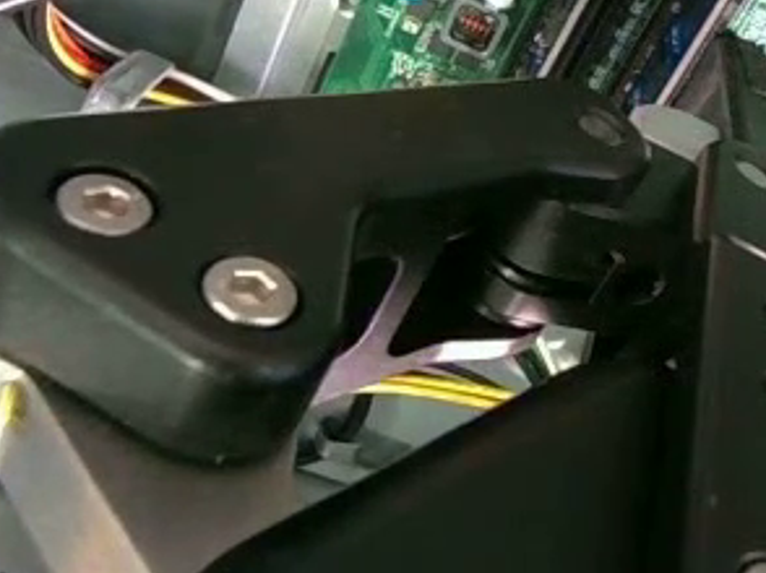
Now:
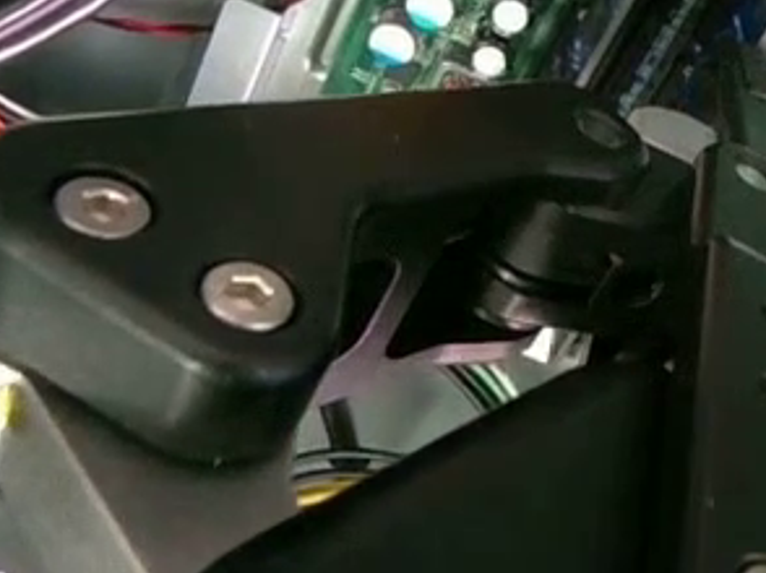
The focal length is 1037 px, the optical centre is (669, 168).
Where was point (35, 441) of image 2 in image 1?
on the gripper
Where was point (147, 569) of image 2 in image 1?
on the gripper
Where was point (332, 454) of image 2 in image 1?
hidden
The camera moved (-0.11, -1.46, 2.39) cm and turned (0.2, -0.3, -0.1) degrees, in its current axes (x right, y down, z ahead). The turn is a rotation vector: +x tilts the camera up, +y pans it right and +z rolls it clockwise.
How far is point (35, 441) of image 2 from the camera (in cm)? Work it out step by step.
Match in image 1: it moves with the camera, so can't triangulate
Depth ≈ 7.2 cm
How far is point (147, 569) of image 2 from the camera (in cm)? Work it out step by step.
Match in image 1: it moves with the camera, so can't triangulate
Depth ≈ 6.5 cm
